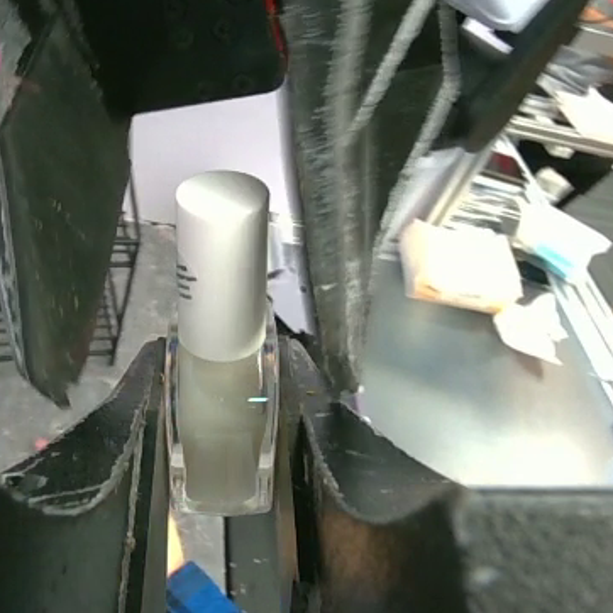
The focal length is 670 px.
How wide must the gripper open to fit around the white cap at (222, 207) (cm)? Format: JSON
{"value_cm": 1.5}
Quick question, how long is the white cap at (222, 207) (cm)? Format: JSON
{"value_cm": 3.2}
